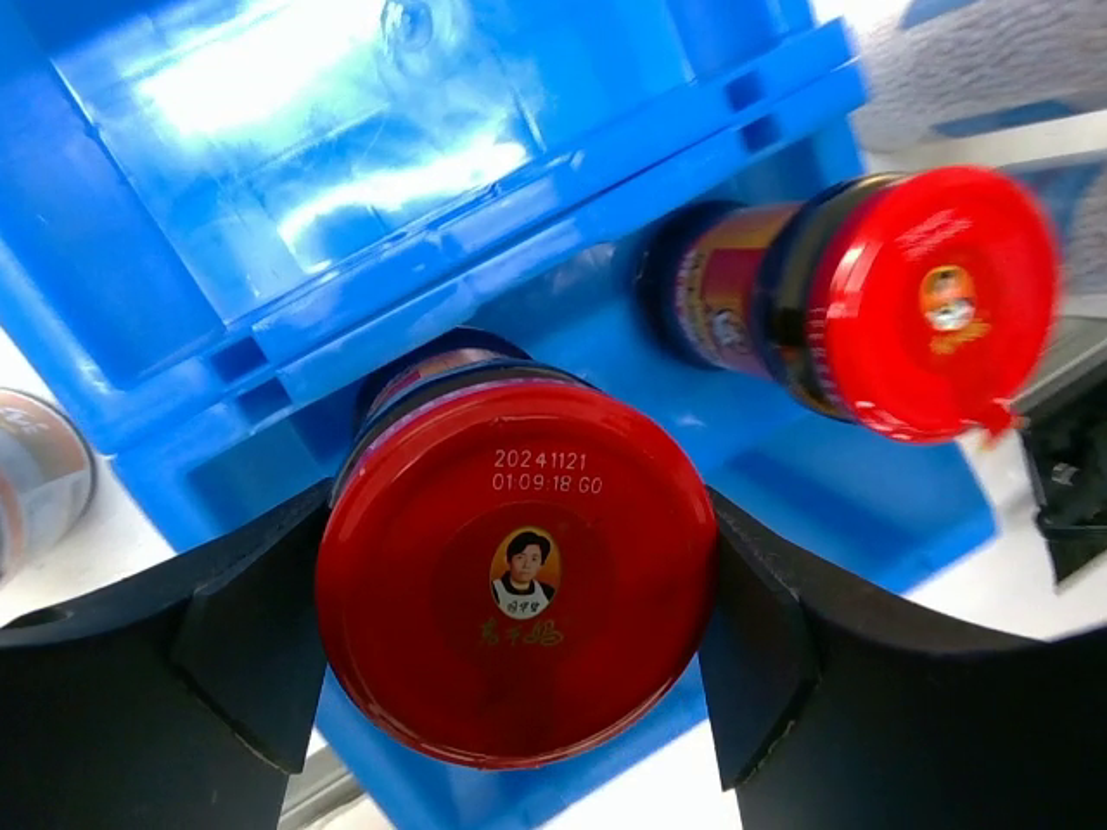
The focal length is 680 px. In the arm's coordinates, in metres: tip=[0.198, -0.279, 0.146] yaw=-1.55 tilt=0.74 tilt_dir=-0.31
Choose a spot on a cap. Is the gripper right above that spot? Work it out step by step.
Cap: pixel (516, 569)
Where the gripper would land: (516, 497)
Offset right in the picture ≈ -0.010 m
Offset up in the picture ≈ 0.001 m
Picture right, in the arm's axes = (cos(yaw), sin(yaw)) = (cos(-1.55), sin(-1.55)) = (0.021, -1.000)
Picture up, in the arm's axes = (-sin(yaw), cos(yaw)) = (1.000, 0.021)
Move = offset right * picture right + offset up * picture up = -0.010 * (0.021, -1.000) + 0.001 * (1.000, 0.021) = (0.001, 0.010) m
Target = tip + move = (0.198, -0.279) + (0.001, 0.010) = (0.199, -0.269) m
Length of the move = sqrt(0.001^2 + 0.010^2) = 0.010 m
Lined up (within 0.02 m)? 0.010 < 0.02, so yes
